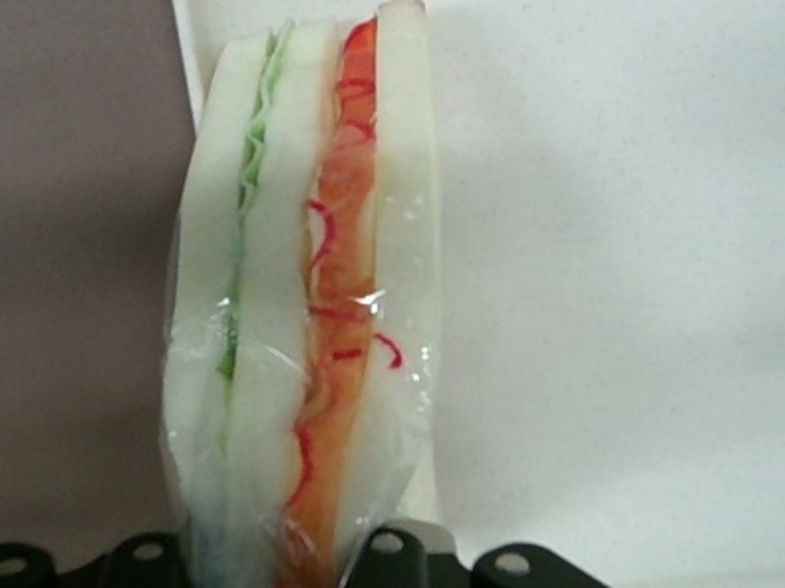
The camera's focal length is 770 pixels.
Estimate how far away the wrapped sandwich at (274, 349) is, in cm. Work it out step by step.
Real span: about 4.4 cm
Opposite edges: (165, 349), (438, 349)
Span in the image = 438 - 165 = 273 px
Distance = focal length * real span / span in the image = 770 * 4.4 / 273 = 12.4 cm
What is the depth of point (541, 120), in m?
0.20
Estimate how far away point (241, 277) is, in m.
0.13
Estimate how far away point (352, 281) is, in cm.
12.6
